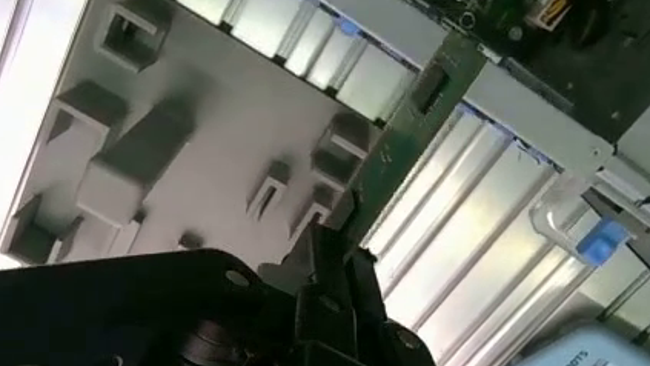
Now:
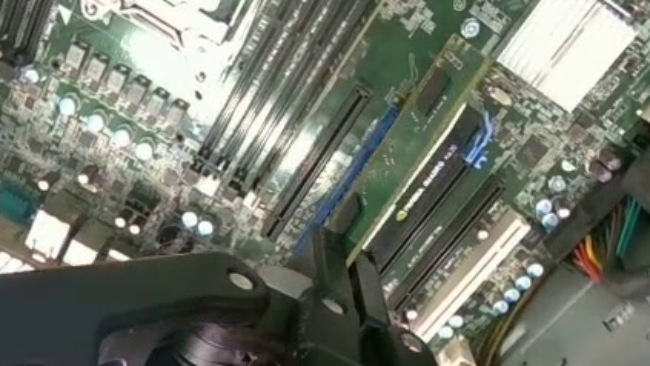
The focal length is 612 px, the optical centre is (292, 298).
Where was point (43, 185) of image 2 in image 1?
out of view
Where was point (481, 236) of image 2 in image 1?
out of view
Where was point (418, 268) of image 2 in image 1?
out of view
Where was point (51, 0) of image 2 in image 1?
out of view
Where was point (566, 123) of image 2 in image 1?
out of view
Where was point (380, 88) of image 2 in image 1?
out of view
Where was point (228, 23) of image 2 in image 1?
out of view
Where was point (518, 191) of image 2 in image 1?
out of view
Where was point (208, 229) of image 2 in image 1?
out of view
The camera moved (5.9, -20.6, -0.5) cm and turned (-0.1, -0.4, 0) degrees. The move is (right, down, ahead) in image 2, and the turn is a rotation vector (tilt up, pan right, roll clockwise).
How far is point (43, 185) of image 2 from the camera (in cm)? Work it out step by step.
In image 1: out of view, so can't triangulate
Depth ≈ 31.6 cm
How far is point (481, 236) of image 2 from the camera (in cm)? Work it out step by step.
In image 1: out of view, so can't triangulate
Depth ≈ 30.7 cm
